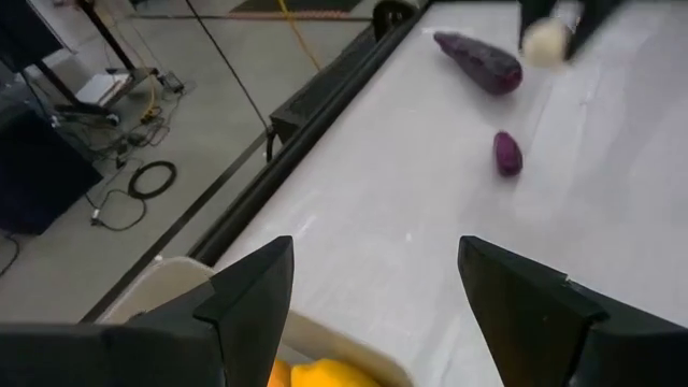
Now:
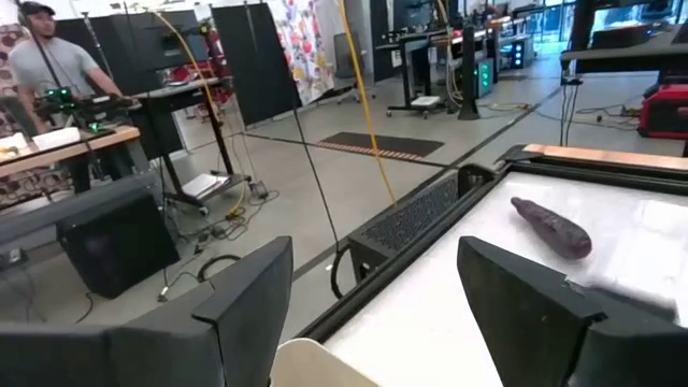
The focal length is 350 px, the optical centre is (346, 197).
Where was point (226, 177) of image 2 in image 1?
[127, 75]
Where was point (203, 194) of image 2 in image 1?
[105, 99]
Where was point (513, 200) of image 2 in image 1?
[436, 36]
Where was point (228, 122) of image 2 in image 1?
[104, 5]
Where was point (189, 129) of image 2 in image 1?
[63, 20]
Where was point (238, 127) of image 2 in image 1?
[121, 10]
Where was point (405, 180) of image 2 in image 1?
[330, 43]
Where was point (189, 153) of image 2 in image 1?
[73, 52]
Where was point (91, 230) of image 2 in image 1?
out of view
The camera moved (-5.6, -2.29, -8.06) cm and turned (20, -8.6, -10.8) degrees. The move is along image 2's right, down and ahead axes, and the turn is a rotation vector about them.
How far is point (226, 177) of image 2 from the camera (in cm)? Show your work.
Same point in image 1: (127, 75)
Lens distortion: small
Without the rotation = (127, 75) rotated by (-20, 8.6, 10.8) degrees = (218, 177)
Parallax in x = 218 - 226 = -8 px, too small to triangulate
Depth ≈ 310.7 cm
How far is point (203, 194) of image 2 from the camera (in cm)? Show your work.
Same point in image 1: (105, 99)
Lens distortion: small
Without the rotation = (105, 99) rotated by (-20, 8.6, 10.8) degrees = (194, 193)
Parallax in x = 194 - 203 = -9 px, too small to triangulate
Depth ≈ 287.4 cm
